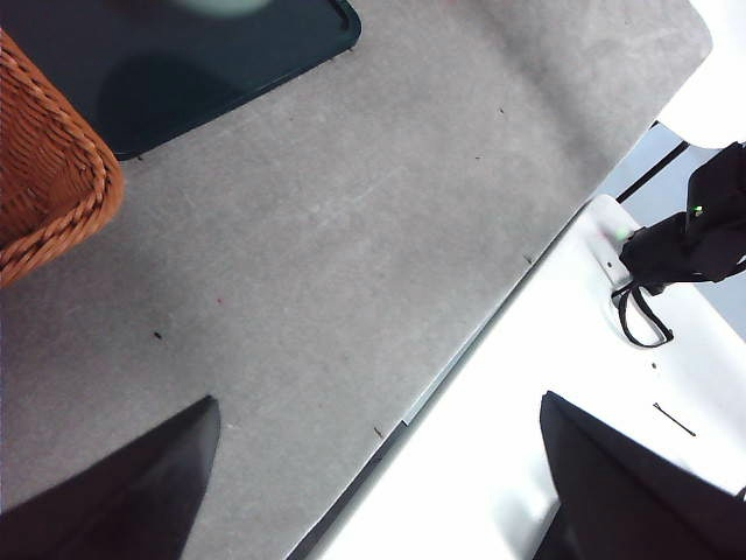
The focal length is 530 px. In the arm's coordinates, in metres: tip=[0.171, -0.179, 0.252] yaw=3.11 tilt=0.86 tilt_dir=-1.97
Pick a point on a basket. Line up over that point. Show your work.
Basket: at (61, 175)
Spot straight below the gripper: (236, 482)
Gap right in the image ≈ -0.119 m
Gap up in the image ≈ 0.154 m
Image right, in the arm's axes = (cos(yaw), sin(yaw)) = (cos(3.11), sin(3.11)) = (-1.000, 0.032)
Image up, in the arm's axes = (-sin(yaw), cos(yaw)) = (-0.032, -1.000)
Move = gap right × image right + gap up × image up = -0.119 × (-1.000, 0.032) + 0.154 × (-0.032, -1.000) = (0.114, -0.158) m
Goal = tip + move = (0.171, -0.179) + (0.114, -0.158) = (0.285, -0.337) m
Distance to move = √(0.114² + (-0.158)²) = 0.195 m
Already lined up (within 0.02 m)? 0.195 ≥ 0.02, so no
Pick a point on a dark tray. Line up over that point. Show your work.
Dark tray: at (148, 69)
Spot straight below the gripper: (236, 482)
Gap right in the image ≈ -0.093 m
Gap up in the image ≈ 0.271 m
Image right, in the arm's axes = (cos(yaw), sin(yaw)) = (cos(3.11), sin(3.11)) = (-1.000, 0.032)
Image up, in the arm's axes = (-sin(yaw), cos(yaw)) = (-0.032, -1.000)
Move = gap right × image right + gap up × image up = -0.093 × (-1.000, 0.032) + 0.271 × (-0.032, -1.000) = (0.084, -0.274) m
Goal = tip + move = (0.171, -0.179) + (0.084, -0.274) = (0.255, -0.453) m
Distance to move = √(0.084² + (-0.274)²) = 0.287 m
Already lined up (within 0.02 m)? 0.287 ≥ 0.02, so no
